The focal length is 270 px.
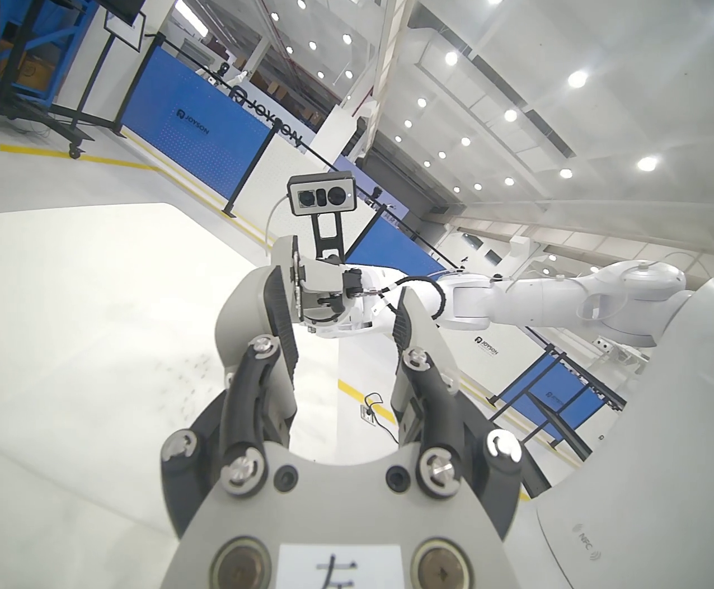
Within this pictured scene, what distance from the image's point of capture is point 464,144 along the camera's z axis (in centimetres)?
519.8

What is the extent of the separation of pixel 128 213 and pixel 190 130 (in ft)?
10.014

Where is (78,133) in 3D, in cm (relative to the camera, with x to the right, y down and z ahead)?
(-226.0, -130.4, 189.0)

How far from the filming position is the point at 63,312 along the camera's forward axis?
27.9 cm

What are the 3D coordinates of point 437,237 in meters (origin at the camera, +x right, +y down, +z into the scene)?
(1.793, -1.267, 5.986)

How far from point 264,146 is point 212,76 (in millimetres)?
868

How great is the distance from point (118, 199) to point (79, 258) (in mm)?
2116

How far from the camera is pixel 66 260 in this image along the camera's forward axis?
332mm

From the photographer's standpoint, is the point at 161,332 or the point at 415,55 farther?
the point at 415,55

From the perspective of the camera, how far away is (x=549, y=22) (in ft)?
7.910

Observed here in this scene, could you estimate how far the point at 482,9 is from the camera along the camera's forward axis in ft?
8.877

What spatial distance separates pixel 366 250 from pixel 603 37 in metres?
3.102

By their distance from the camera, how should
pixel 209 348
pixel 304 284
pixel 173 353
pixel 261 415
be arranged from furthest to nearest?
pixel 209 348 → pixel 173 353 → pixel 304 284 → pixel 261 415

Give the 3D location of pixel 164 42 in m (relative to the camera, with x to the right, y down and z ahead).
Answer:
(-1.985, -2.602, 2.441)

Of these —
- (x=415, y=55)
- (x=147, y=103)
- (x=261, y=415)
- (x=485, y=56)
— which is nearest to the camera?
(x=261, y=415)

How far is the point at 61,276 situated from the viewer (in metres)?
0.309

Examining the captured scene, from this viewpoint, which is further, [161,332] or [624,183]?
[624,183]

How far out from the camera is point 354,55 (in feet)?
15.445

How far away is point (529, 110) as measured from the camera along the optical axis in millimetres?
3700

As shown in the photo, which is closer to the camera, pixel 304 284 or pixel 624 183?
pixel 304 284

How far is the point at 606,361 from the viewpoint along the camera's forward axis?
4422 mm

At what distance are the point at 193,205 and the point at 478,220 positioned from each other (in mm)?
5525

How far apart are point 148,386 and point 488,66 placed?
5.007 metres
